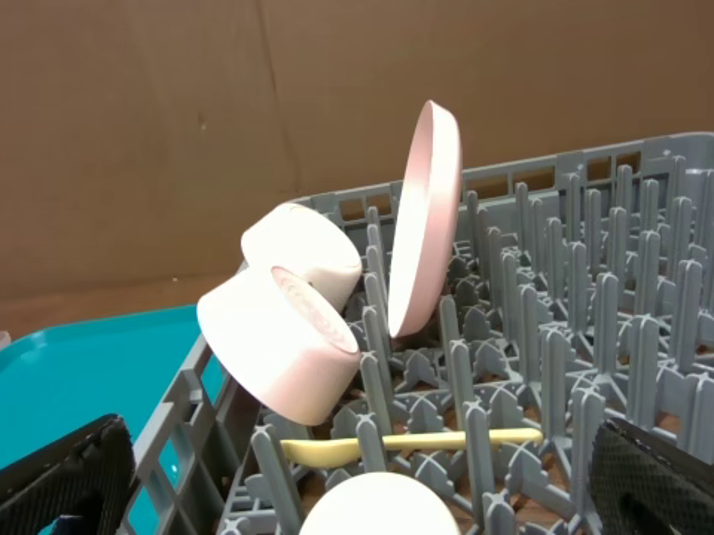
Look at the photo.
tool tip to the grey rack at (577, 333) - 0.35 m
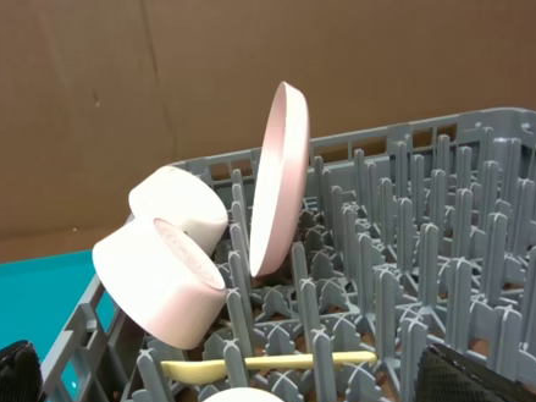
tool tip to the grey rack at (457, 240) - 0.38 m
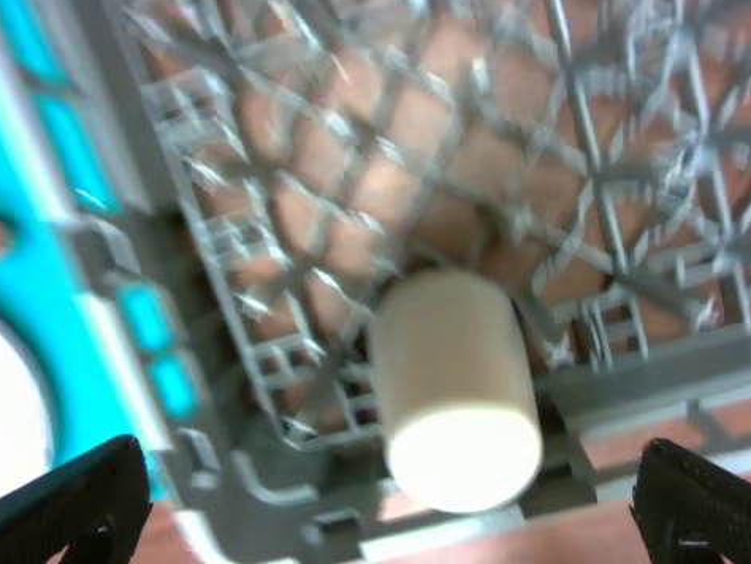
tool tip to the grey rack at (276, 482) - 0.19 m
